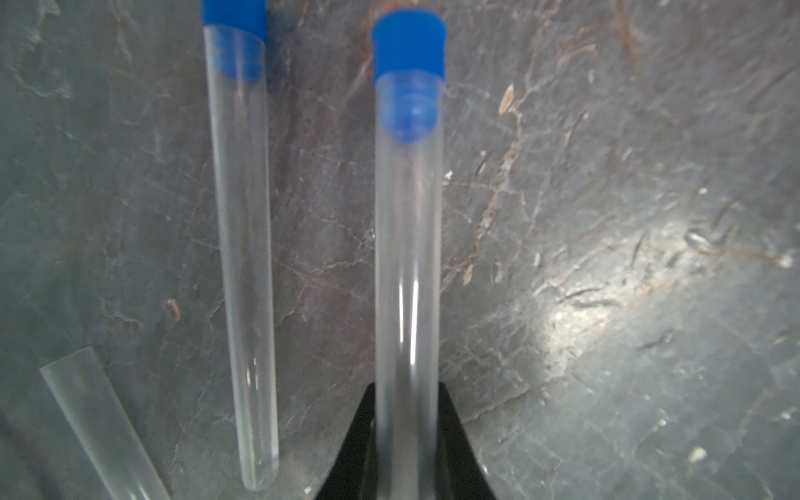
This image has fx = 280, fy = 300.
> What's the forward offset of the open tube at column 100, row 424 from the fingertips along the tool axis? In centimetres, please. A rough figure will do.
2 centimetres
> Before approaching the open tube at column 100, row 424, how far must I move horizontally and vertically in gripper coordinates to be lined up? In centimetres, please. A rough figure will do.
left 15 centimetres, down 5 centimetres
